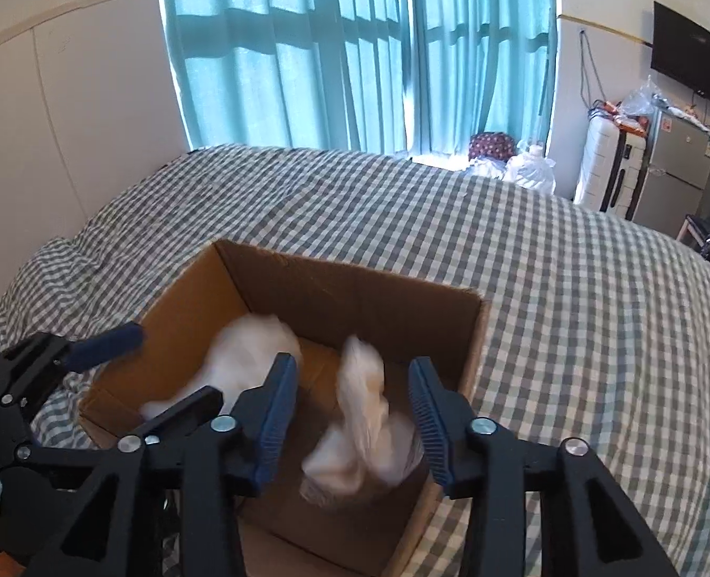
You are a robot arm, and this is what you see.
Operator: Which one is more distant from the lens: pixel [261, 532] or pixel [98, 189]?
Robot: pixel [98, 189]
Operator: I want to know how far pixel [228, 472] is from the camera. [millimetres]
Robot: about 64 mm
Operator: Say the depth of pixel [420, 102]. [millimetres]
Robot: about 1838 mm
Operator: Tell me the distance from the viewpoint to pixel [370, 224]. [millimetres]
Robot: about 388 mm
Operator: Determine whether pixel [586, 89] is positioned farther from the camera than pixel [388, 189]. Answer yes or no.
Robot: yes
